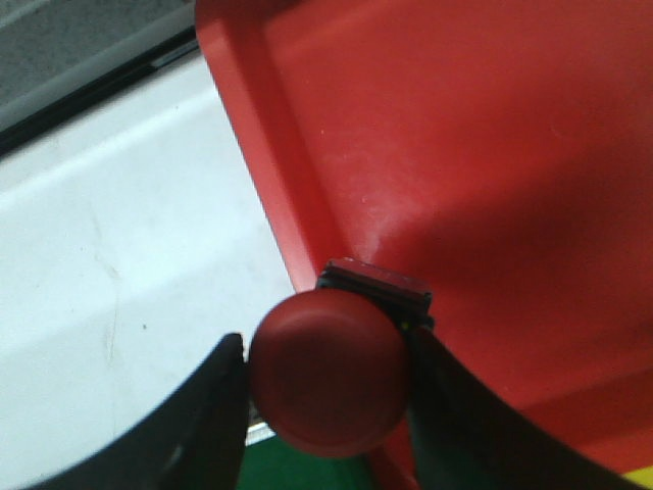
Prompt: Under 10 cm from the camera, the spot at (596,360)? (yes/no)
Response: no

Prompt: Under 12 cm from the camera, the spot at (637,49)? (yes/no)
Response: no

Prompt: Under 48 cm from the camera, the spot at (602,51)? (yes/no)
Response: yes

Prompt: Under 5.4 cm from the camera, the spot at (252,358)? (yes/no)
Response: no

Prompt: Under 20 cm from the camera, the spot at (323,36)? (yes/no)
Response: no

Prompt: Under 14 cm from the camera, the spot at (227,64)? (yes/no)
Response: no

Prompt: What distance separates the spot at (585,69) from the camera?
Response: 22.2 cm

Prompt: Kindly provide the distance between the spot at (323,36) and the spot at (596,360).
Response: 19.3 cm

